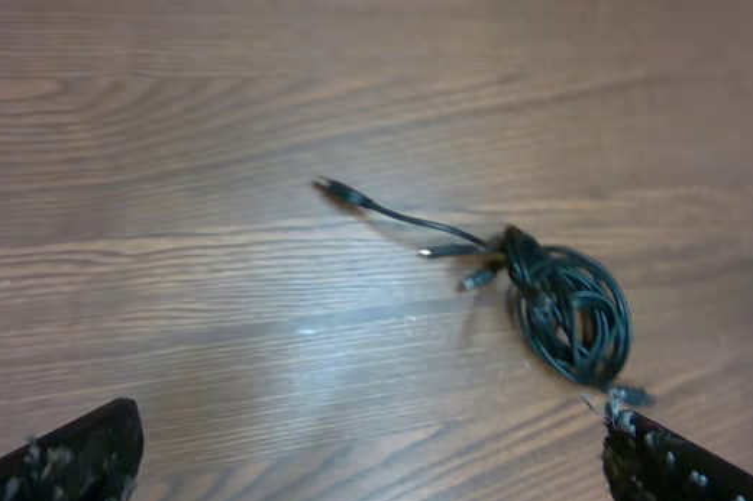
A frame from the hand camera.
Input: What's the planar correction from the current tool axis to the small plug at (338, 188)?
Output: Left by 3.3 cm, down by 3.4 cm
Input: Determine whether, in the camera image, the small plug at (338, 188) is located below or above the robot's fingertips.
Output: Above
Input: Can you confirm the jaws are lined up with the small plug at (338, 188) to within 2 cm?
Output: No
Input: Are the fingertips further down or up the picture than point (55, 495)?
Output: Up
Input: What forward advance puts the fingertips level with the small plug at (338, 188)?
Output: 26.7 cm
